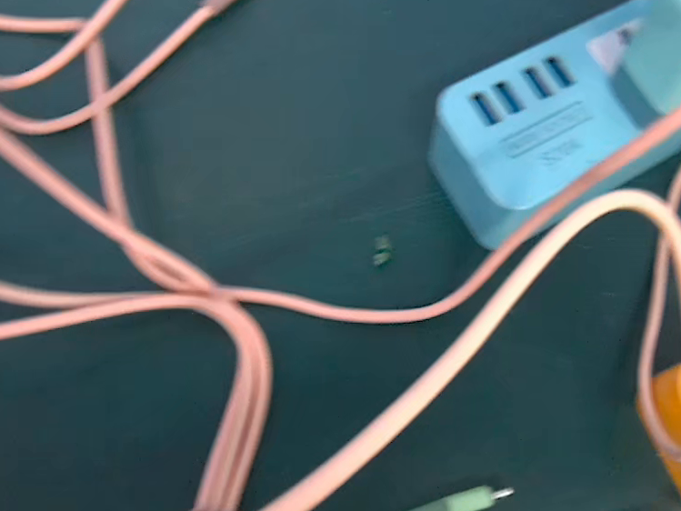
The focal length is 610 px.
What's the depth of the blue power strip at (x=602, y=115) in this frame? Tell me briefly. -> It's roughly 19.3 centimeters from the lens.
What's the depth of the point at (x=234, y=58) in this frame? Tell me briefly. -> It's roughly 24.3 centimeters from the lens.
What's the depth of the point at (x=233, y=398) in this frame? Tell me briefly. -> It's roughly 19.8 centimeters from the lens.
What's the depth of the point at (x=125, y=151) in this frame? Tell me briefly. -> It's roughly 23.3 centimeters from the lens.
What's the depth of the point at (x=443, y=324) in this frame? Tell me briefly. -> It's roughly 20.3 centimeters from the lens.
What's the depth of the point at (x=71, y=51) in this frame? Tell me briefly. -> It's roughly 24.6 centimeters from the lens.
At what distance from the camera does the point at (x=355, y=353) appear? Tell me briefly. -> It's about 20.3 centimeters away.
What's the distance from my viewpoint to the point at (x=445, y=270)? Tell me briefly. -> 20.9 centimeters from the camera.
